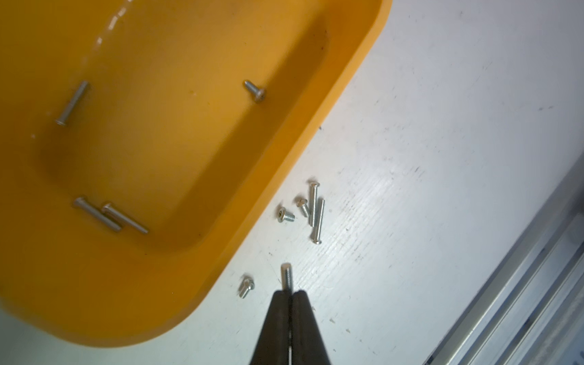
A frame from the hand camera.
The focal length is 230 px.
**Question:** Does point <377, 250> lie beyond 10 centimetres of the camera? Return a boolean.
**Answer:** True

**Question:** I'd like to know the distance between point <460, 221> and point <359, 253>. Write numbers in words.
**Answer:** Ten centimetres

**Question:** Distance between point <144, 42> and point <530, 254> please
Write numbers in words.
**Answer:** Thirty-six centimetres

